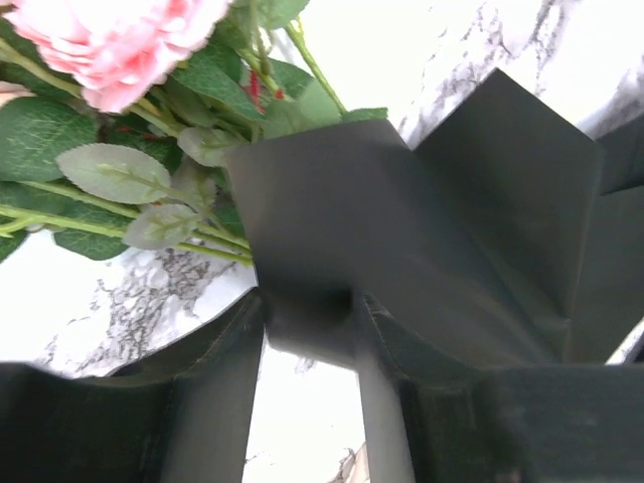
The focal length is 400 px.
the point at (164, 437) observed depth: 5.7 centimetres
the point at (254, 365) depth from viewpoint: 12.1 centimetres
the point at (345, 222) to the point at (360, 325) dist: 5.0 centimetres
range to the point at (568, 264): 27.8 centimetres
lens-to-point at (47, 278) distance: 18.9 centimetres
